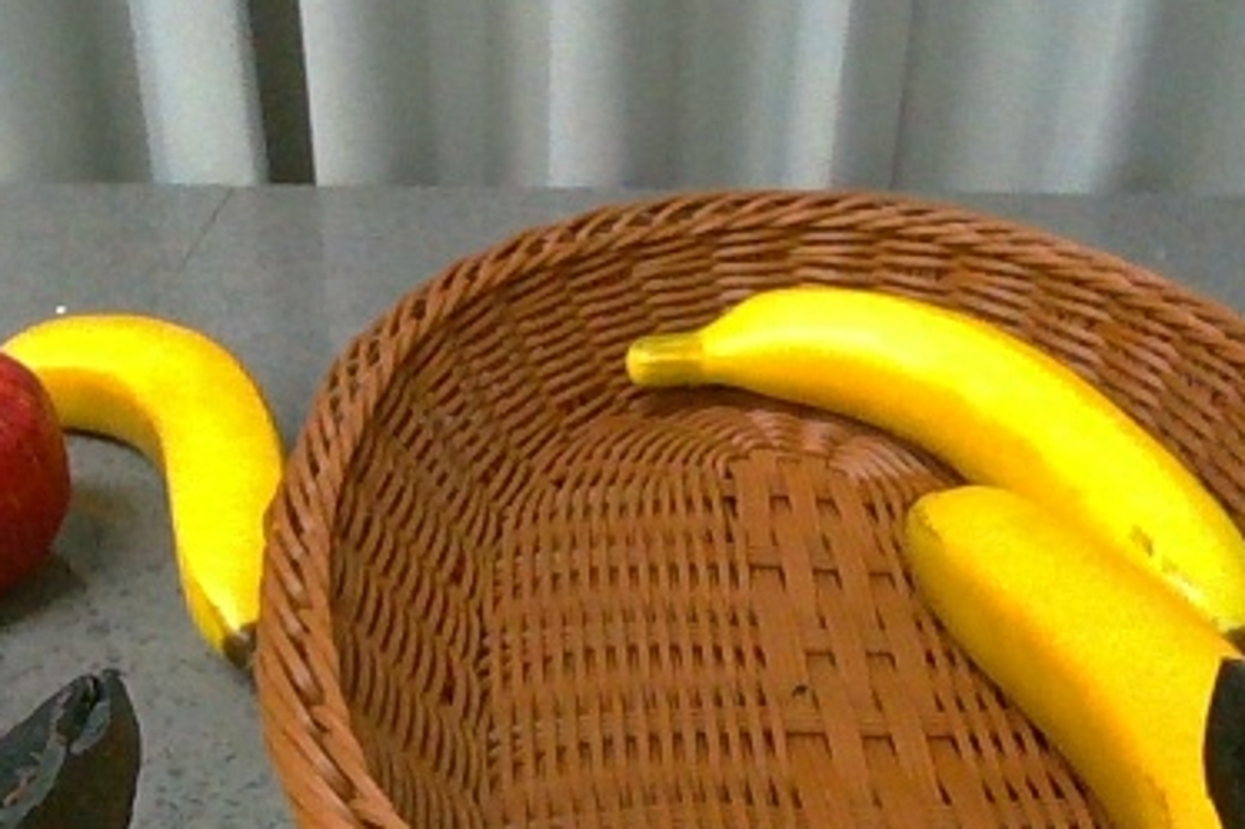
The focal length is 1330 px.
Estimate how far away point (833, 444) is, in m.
0.41
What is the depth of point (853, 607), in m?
0.34
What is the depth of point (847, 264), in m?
0.43
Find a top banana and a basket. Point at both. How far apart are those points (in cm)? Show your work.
Top banana: at (927, 371), depth ≈ 38.6 cm
Basket: at (637, 754), depth ≈ 29.9 cm
Offset across the image ≈ 12.7 cm
Depth offset = 38.6 − 29.9 = 8.7 cm
Straight-line distance = √(offset across the image² + depth offset²) = √(12.7² + 8.7²) = 15.4 cm
